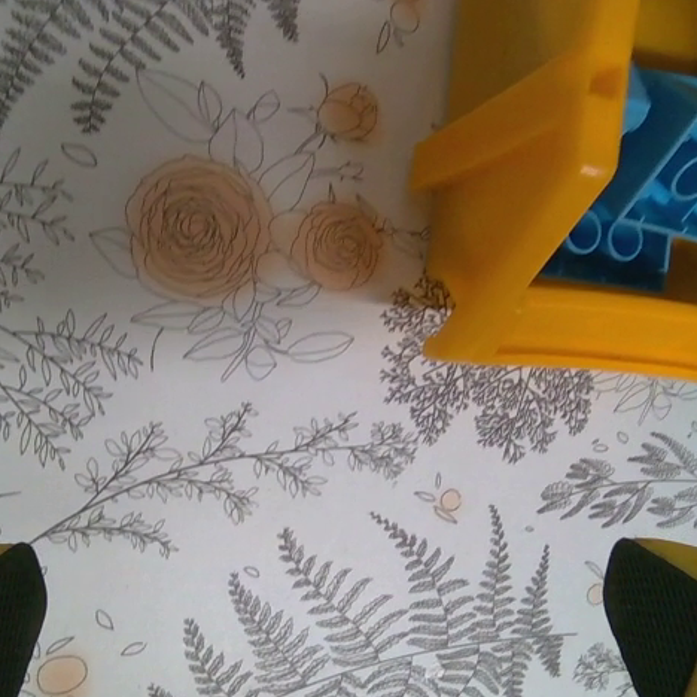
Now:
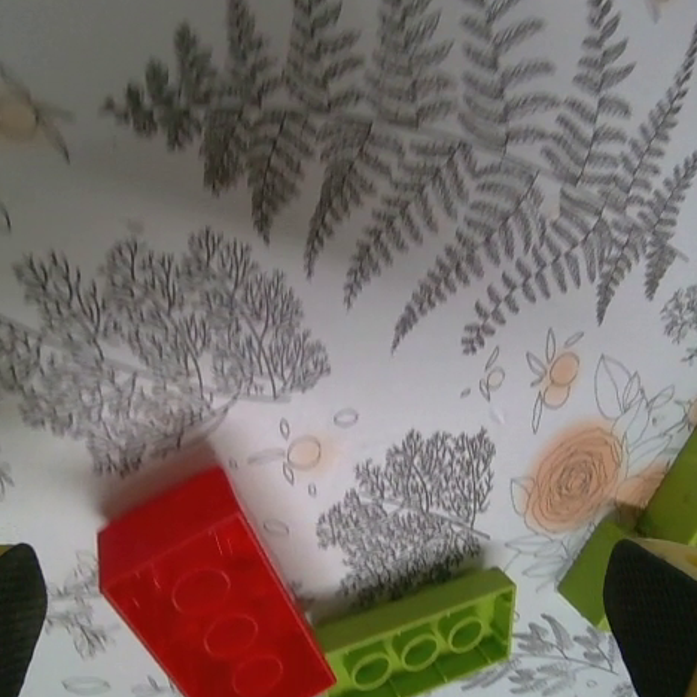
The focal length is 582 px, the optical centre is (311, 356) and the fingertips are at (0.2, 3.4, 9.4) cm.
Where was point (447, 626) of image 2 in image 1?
out of view
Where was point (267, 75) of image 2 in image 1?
out of view
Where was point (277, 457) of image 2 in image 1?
out of view
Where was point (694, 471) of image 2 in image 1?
out of view
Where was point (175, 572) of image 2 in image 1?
out of view
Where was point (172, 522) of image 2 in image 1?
out of view
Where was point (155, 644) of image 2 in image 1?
out of view
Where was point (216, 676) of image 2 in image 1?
out of view
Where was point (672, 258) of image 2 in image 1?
[560, 640]
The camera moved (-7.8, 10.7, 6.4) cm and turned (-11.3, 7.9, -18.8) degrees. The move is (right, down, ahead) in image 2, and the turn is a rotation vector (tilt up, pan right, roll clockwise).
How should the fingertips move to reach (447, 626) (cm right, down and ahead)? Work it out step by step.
Match in image 1: out of view, so can't triangulate
Depth ≈ 17.4 cm
Right of the camera = (x - centre x) · depth / focal length = (447 - 311) · 17.4 / 582 = 4.1 cm
Down from the camera = (y - centre y) · depth / focal length = (626 - 356) · 17.4 / 582 = 8.1 cm
Offset = (right, down, depth) - fingertips = (4.1, 8.1, 17.4) - (0.2, 3.4, 9.4) = (3.9, 4.7, 8.0) cm
Between the fingers? no
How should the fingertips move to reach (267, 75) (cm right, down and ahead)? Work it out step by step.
Match in image 1: out of view, so can't triangulate
Depth ≈ 11.4 cm
Right of the camera = (x - centre x) · depth / focal length = (267 - 311) · 11.4 / 582 = -0.9 cm
Down from the camera = (y - centre y) · depth / focal length = (75 - 356) · 11.4 / 582 = -5.5 cm
Offset = (right, down, depth) - fingertips = (-0.9, -5.5, 11.4) - (0.2, 3.4, 9.4) = (-1.1, -8.9, 2.0) cm
Between the fingers? no
